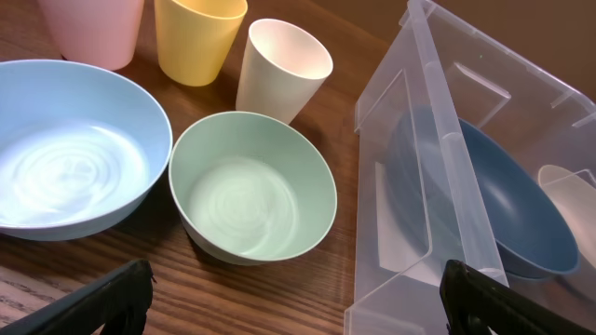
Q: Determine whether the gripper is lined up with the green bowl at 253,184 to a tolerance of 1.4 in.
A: no
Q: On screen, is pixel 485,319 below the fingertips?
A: yes
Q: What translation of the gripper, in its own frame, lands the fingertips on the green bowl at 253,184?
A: 1.5 in left / 2.0 in down / 5.9 in forward
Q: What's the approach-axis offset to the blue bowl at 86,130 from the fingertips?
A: 5.4 in
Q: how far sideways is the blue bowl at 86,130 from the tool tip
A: 6.1 in left
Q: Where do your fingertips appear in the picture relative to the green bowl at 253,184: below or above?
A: below
